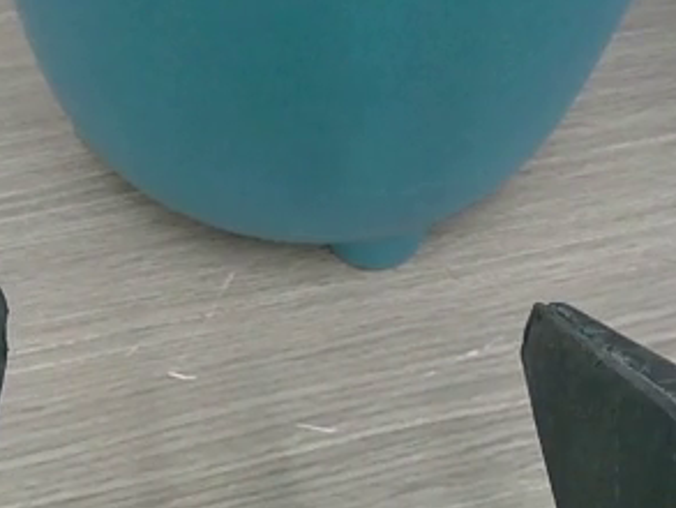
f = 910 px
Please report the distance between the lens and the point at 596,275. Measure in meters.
0.331 m
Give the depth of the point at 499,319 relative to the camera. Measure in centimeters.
31.9 cm
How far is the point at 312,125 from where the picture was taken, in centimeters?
24.3 cm
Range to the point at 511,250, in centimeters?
33.4 cm
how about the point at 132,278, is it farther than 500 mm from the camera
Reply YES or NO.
NO
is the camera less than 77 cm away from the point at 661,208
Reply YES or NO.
YES
